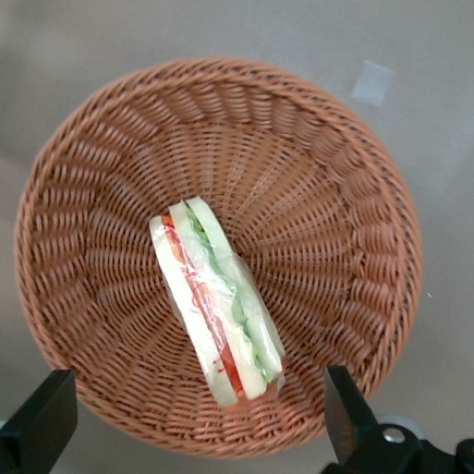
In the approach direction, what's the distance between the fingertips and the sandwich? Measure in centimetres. Along where the gripper points, the separation between its tips and the sandwich is 10.4 centimetres.
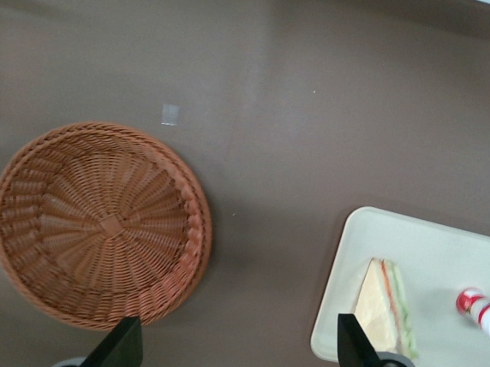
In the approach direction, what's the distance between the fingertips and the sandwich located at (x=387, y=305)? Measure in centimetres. Along where the gripper points, the separation between its tips and the sandwich located at (x=387, y=305) is 30.1 centimetres.
